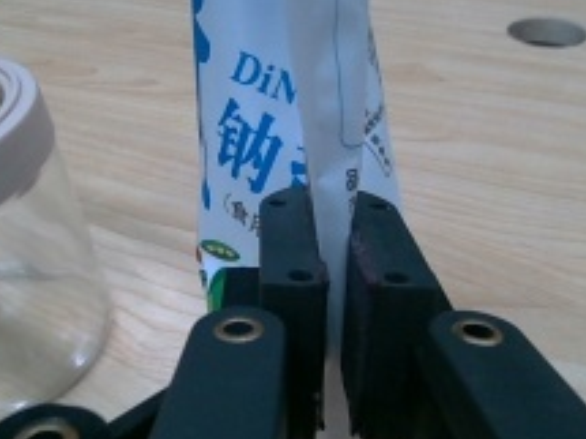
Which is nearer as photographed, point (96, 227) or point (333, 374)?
point (333, 374)

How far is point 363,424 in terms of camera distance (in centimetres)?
8.0

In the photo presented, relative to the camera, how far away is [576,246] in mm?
234

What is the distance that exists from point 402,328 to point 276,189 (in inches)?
1.94

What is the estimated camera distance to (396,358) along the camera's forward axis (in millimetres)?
78

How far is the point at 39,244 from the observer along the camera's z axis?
16.6 cm

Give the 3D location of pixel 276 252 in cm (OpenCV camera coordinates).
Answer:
(-0.2, 0.5, 8.6)

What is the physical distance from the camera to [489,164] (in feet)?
0.916

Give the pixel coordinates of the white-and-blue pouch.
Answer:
[284, 96]

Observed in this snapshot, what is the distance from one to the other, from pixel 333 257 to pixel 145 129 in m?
0.254

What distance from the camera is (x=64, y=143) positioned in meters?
0.318

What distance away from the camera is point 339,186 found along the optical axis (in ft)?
0.293

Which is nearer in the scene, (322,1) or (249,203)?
(322,1)

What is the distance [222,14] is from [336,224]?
0.049 metres

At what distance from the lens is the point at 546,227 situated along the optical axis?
9.61 inches

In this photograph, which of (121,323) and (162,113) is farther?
(162,113)

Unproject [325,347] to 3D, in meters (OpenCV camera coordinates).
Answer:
(0.004, 0.017, 0.081)

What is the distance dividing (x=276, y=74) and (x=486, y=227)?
16.2cm
